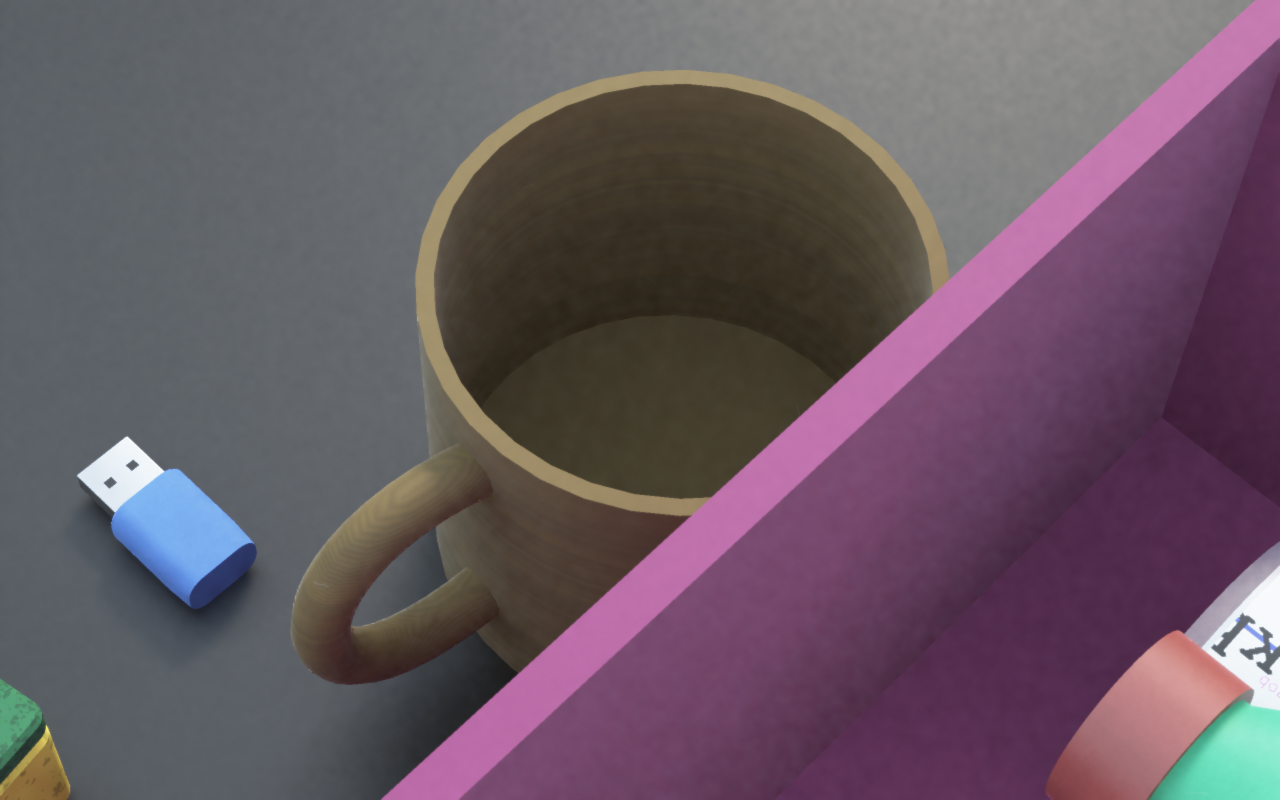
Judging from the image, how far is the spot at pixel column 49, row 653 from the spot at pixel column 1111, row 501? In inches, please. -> ~7.7 inches
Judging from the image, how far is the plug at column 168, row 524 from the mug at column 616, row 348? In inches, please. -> ~3.6 inches
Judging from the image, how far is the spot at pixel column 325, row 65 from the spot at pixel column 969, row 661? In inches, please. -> ~7.2 inches
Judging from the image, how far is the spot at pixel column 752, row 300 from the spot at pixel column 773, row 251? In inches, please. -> ~0.7 inches
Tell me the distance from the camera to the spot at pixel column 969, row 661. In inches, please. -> ~19.8 inches
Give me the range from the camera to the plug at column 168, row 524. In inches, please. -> ~20.0 inches
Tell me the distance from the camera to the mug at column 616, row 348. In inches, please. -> ~21.1 inches
